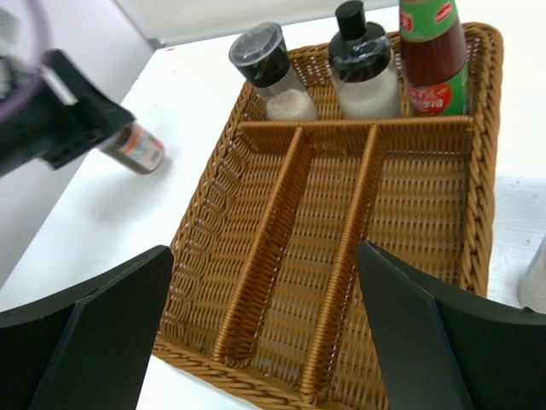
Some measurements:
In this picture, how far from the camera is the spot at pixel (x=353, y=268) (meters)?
It's 0.307 m away.
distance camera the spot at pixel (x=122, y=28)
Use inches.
It's roughly 30.6 in from the lens.
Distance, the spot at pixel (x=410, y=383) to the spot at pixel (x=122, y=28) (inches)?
I'd say 36.2 in.
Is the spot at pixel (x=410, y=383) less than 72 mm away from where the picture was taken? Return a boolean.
False
